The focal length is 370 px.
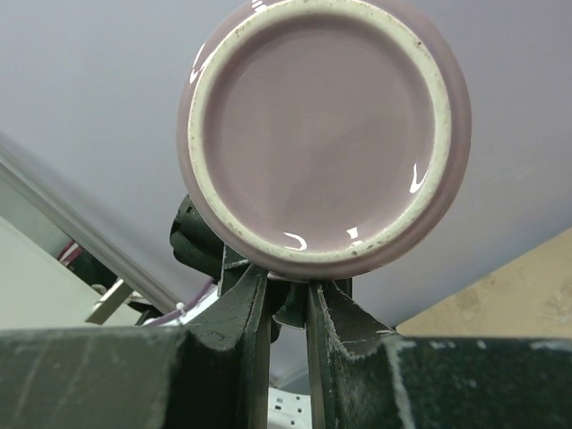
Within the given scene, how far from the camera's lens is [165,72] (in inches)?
23.74

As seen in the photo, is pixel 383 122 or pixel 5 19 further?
pixel 5 19

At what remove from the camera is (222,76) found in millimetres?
101

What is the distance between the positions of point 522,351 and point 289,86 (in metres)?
0.09

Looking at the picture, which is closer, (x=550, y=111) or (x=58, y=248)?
(x=550, y=111)

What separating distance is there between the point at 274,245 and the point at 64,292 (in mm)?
3210

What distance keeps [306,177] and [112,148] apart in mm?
653

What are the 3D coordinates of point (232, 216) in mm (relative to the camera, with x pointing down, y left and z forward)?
(1, 15, 104)

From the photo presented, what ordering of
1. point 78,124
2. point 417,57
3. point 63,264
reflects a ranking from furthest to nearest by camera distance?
point 63,264 > point 78,124 > point 417,57

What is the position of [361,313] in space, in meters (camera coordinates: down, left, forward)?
(0.023, -0.018, 0.087)

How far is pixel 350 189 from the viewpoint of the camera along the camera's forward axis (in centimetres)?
10.3

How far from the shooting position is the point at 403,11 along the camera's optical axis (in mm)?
95

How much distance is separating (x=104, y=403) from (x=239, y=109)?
0.282ft

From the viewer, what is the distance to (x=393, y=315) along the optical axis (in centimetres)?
78.9

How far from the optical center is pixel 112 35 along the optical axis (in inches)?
23.06

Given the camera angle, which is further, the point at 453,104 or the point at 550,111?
the point at 550,111

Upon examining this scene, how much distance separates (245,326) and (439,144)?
6.7 centimetres

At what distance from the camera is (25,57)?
0.61 metres

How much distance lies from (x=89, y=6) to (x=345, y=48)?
2.074 ft

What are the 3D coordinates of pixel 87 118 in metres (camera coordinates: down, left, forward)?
(-0.166, 0.344, 0.645)

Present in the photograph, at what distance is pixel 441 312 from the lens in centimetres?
69.9

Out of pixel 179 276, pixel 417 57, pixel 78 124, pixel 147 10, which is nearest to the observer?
pixel 417 57

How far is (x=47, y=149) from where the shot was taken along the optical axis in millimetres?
676
